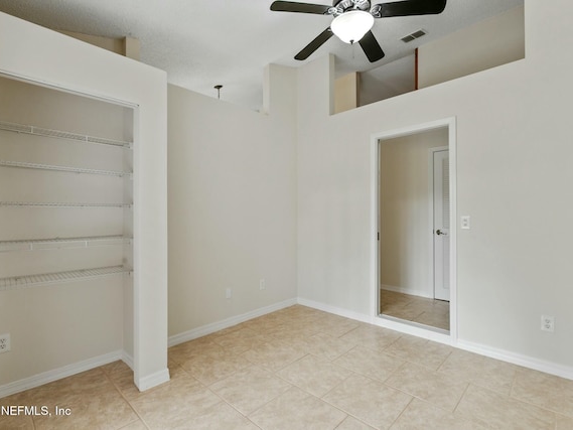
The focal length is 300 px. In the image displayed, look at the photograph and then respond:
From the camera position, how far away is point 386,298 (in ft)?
14.6

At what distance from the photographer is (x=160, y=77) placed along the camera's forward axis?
2352 mm

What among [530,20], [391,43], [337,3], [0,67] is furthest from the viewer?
[391,43]

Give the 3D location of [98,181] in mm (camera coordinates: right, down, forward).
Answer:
(-1649, -291, 2584)

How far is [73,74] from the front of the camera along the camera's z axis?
191 cm

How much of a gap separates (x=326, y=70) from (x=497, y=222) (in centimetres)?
264

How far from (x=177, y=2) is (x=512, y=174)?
325cm

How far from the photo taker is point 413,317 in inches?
142

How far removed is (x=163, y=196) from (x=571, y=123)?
3.24 m

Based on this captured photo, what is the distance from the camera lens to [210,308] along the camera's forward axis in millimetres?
3297

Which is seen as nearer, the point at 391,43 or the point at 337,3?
the point at 337,3

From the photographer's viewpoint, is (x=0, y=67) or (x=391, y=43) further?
(x=391, y=43)

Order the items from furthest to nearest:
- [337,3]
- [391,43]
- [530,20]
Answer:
1. [391,43]
2. [530,20]
3. [337,3]

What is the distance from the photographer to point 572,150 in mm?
2325

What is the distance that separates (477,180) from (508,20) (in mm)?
1771

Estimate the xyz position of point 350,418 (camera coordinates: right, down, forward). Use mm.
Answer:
(416, 1313, 1922)

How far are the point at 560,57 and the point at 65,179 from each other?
409cm

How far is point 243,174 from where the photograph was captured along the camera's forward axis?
142 inches

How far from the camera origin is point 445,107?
9.67ft

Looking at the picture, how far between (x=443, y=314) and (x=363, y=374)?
1.85 meters

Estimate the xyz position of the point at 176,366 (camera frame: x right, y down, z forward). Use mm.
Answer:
(-956, 1316, 2577)

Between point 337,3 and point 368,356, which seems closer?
point 337,3

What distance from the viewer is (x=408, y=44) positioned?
3537 millimetres
